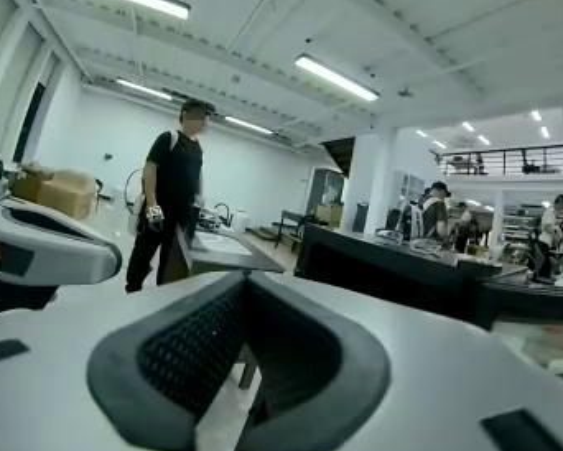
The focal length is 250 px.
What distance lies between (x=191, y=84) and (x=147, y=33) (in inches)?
74.81

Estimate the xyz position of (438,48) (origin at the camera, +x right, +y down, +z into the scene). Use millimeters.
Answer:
(1713, -1680, 1936)

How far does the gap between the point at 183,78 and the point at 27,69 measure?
281.1 centimetres

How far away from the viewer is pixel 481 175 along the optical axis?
13.522 feet

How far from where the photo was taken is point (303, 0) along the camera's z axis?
1643mm

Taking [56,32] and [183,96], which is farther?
[183,96]

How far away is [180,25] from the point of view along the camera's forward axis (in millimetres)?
2241

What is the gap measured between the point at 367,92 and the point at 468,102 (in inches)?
58.56

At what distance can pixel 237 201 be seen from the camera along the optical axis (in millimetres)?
5038

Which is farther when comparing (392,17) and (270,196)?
(270,196)

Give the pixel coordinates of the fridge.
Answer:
(418, 285)

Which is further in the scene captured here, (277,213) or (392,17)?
(277,213)

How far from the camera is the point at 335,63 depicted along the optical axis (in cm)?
266.2

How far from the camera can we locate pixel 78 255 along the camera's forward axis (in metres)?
0.139

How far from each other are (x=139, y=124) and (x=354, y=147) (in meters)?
4.501

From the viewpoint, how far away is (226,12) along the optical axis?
1933 mm

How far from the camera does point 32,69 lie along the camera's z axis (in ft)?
7.248

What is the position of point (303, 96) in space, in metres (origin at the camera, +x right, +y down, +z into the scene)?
(0.386, -1.965, 3.482)
